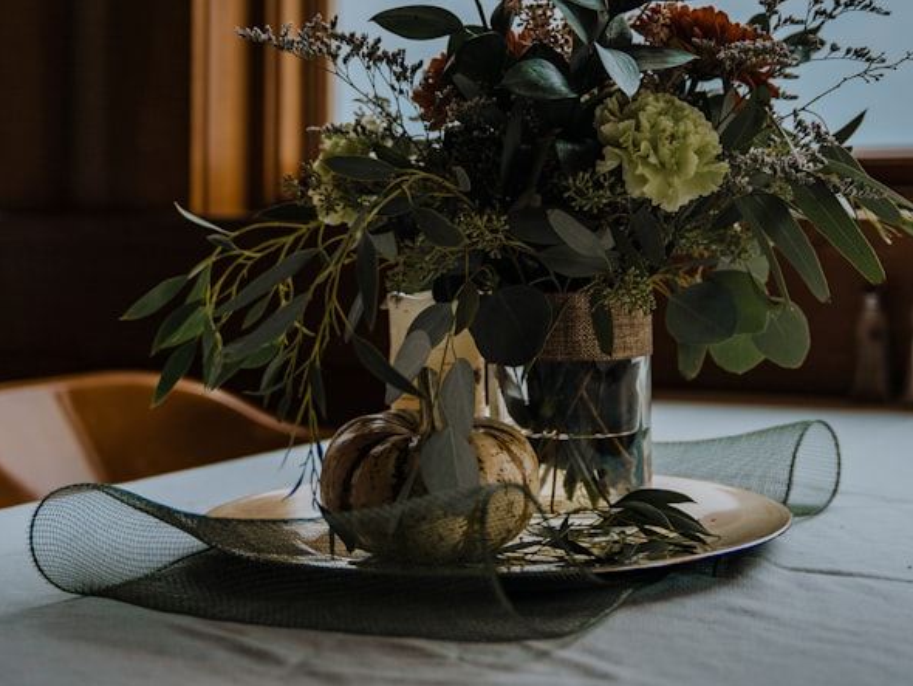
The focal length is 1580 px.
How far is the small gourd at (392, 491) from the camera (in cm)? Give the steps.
Edges: (317, 484), (539, 484)
True size ≈ 13.6 cm
Size in the image = 539 − 317 = 222 px
Distance = focal length × true size ÷ size in the image = 1580 × 13.6 ÷ 222 = 96.8 cm
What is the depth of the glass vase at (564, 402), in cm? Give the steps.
Edges: (573, 292), (573, 510)
True size ≈ 14.8 cm
Size in the image = 510 − 292 = 218 px
Distance = focal length × true size ÷ size in the image = 1580 × 14.8 ÷ 218 = 107.3 cm
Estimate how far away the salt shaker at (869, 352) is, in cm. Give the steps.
Edges: (871, 290), (871, 400)
True size ≈ 14.3 cm
Size in the image = 400 − 290 = 110 px
Distance = focal length × true size ÷ size in the image = 1580 × 14.3 ÷ 110 = 205.4 cm
